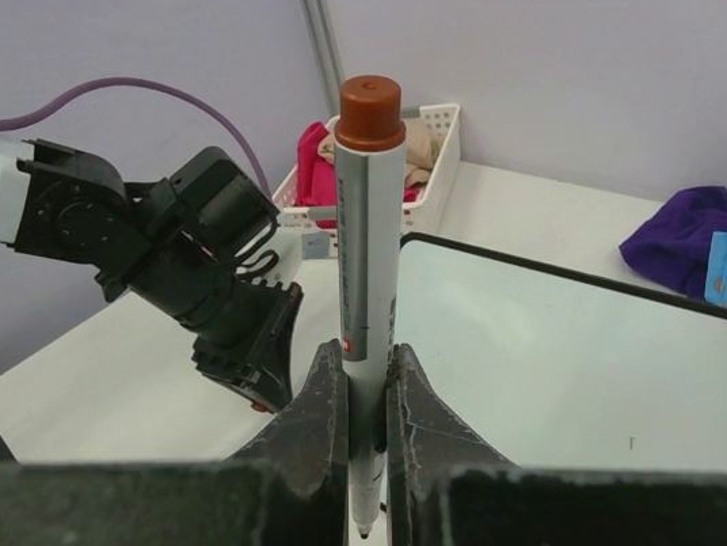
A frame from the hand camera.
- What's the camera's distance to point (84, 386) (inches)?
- Looks like 26.5 inches.
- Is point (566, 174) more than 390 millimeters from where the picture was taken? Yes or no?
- Yes.
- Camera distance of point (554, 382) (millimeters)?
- 347 millimeters, roughly.
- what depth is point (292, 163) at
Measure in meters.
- Close to 1.018 meters.
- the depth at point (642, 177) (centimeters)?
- Looks like 73.0 centimeters.
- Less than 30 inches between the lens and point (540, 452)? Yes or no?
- Yes.
